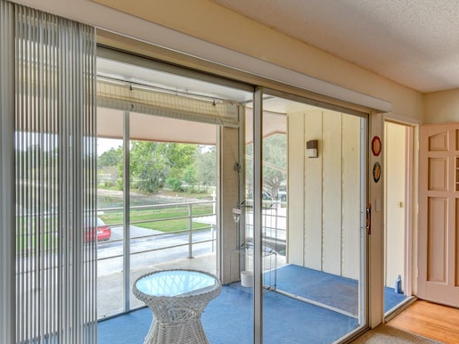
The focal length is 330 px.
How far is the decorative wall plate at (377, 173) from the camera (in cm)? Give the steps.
Edges: (377, 162), (377, 182)
Physical span: about 19.5 cm
Span in the image = 182 - 162 = 20 px
Distance = focal length * physical span / span in the image = 330 * 19.5 / 20 = 321.8 cm
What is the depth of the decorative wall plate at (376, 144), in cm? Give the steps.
Edges: (376, 135), (375, 156)
Physical span: about 19.4 cm
Span in the image = sqrt((376 - 375)^2 + (156 - 135)^2) = 21 px
Distance = focal length * physical span / span in the image = 330 * 19.4 / 21 = 304.9 cm
